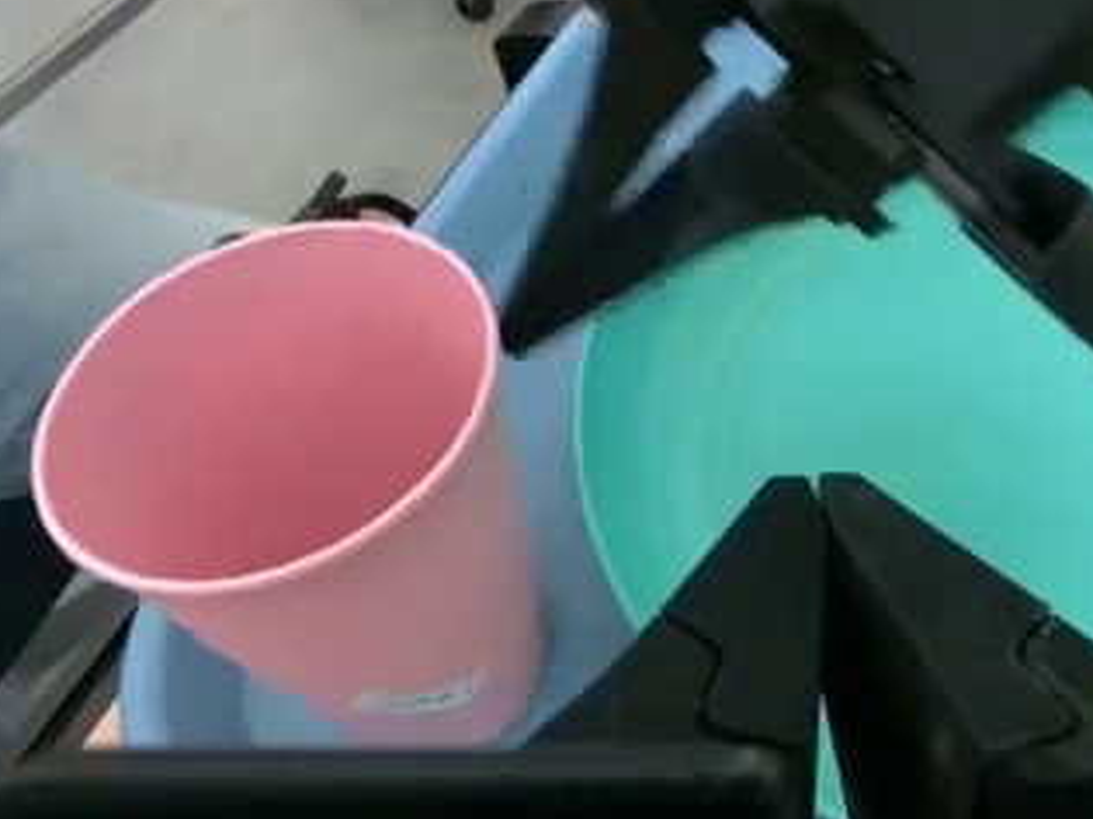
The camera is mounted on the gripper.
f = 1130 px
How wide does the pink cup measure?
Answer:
It measures about 75 millimetres.
